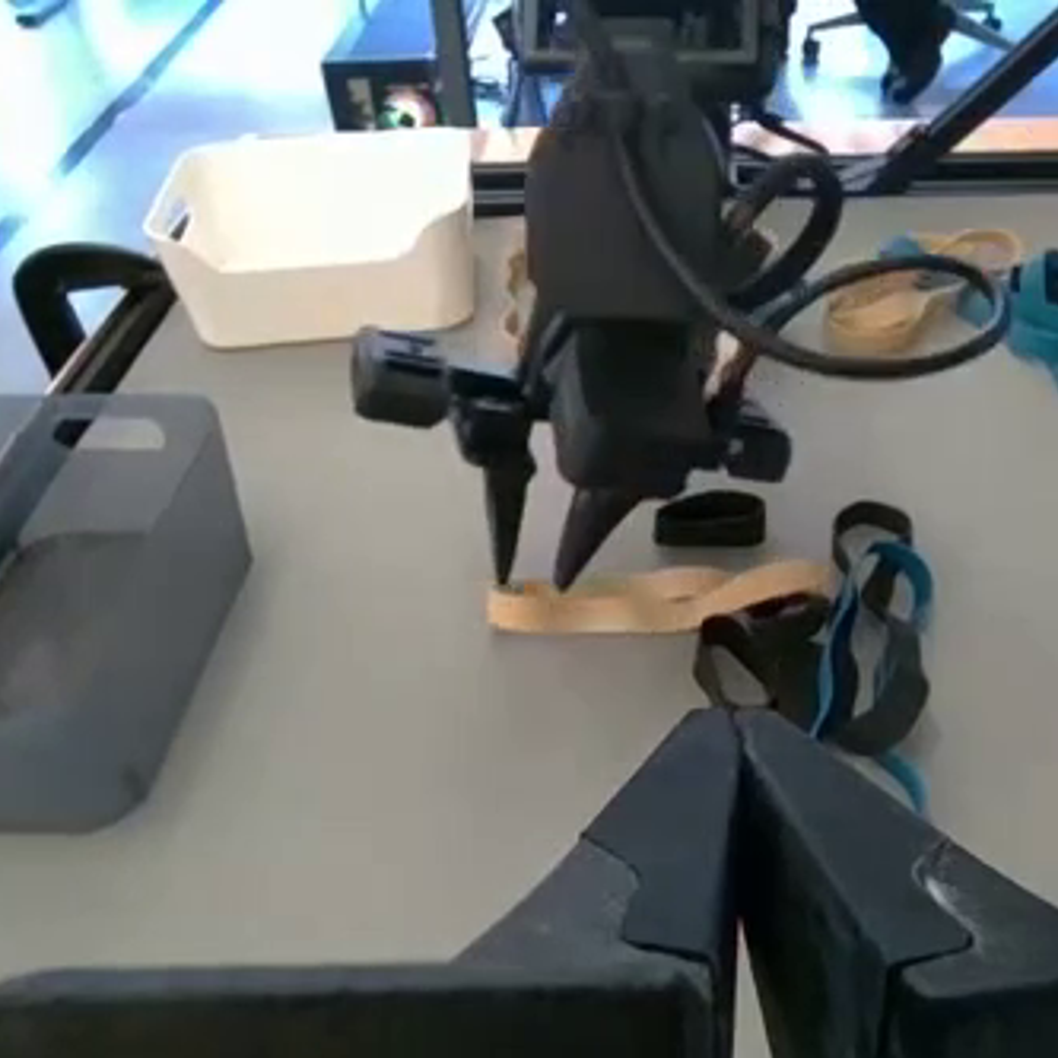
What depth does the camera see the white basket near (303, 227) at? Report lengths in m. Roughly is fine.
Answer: 0.74 m
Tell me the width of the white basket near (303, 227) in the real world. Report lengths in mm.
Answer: 186 mm
